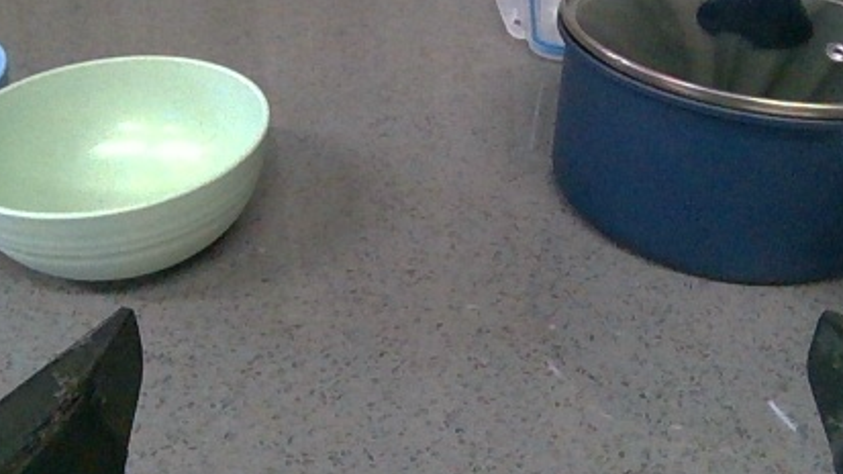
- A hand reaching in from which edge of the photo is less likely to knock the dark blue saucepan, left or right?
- Left.
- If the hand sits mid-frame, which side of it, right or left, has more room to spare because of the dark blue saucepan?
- Left.
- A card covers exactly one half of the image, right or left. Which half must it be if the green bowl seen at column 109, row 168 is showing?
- Right.
